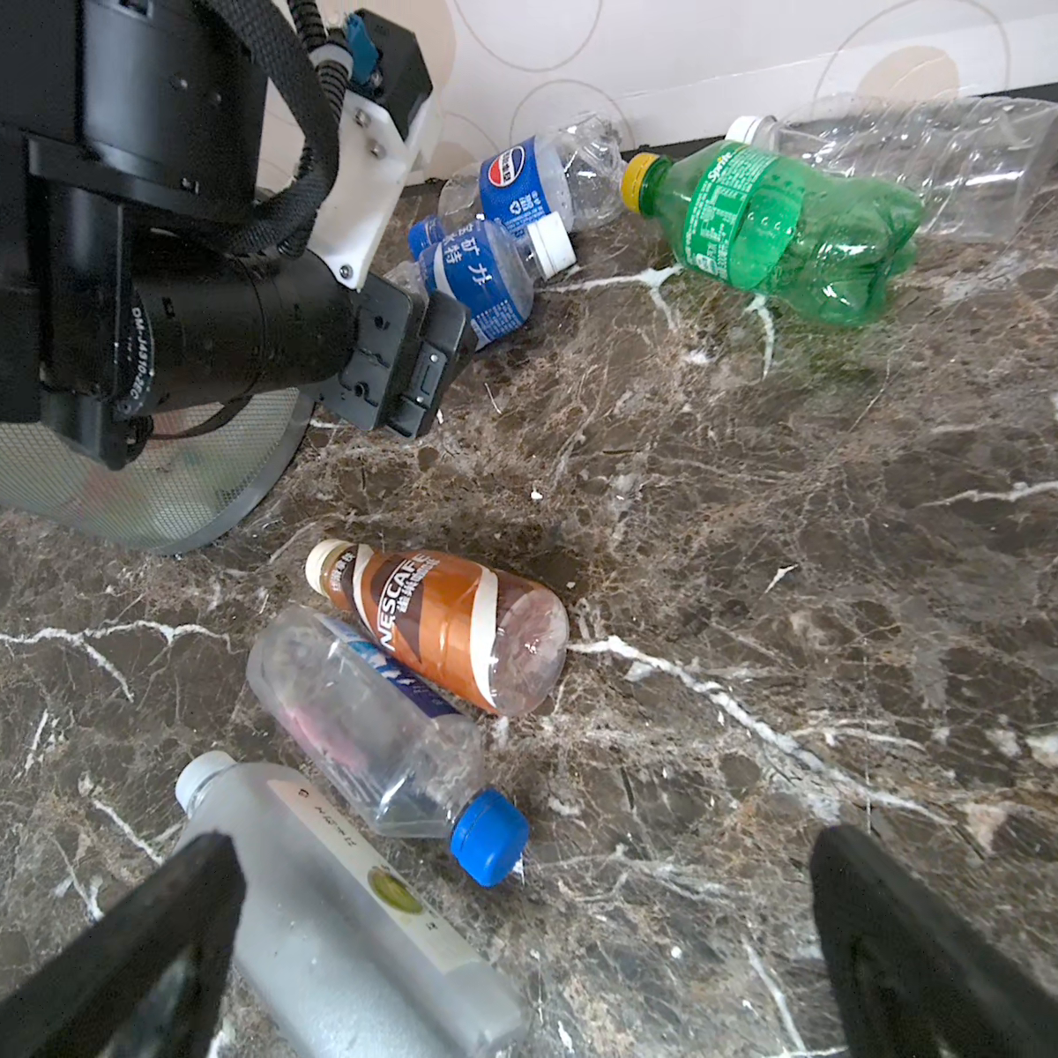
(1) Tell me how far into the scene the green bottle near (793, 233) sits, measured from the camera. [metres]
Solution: 0.281 m
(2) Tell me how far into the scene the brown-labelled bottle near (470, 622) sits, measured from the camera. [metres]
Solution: 0.253 m
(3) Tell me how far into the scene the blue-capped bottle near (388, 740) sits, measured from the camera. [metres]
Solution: 0.259 m
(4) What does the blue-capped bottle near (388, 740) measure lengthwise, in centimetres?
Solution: 16.4 cm
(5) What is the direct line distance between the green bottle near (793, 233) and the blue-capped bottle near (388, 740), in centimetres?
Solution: 28.8 cm
